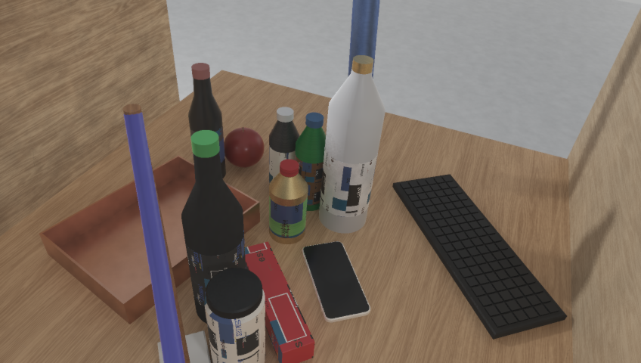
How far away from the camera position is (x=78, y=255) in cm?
76.6

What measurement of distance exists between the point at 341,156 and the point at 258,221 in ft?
0.689

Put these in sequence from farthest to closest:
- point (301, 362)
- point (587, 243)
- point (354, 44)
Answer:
point (354, 44) → point (587, 243) → point (301, 362)

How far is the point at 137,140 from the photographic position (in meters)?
0.354

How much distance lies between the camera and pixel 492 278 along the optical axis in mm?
769

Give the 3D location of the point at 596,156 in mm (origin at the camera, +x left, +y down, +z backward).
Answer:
(-506, -47, -875)

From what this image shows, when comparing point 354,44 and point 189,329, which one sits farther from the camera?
point 354,44

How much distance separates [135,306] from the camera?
2.204ft

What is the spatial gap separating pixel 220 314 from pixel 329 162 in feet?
1.069

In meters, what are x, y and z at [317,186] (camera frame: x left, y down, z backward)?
(0.005, 0.009, -0.855)

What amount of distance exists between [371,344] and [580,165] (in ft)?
1.961

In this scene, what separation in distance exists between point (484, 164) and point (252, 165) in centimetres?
50.4

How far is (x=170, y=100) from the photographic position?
1.403 meters

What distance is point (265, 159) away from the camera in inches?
39.46

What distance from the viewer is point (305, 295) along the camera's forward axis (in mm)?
739

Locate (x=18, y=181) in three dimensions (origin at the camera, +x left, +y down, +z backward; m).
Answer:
(0.627, -0.001, -0.988)

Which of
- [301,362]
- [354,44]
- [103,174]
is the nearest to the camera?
[301,362]

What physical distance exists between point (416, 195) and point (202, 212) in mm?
482

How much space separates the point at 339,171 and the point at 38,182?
70.0 cm

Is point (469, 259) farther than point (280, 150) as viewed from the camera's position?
No

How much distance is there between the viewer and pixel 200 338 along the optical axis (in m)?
0.652

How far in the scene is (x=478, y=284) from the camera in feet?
2.488

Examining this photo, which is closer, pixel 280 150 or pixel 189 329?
pixel 189 329
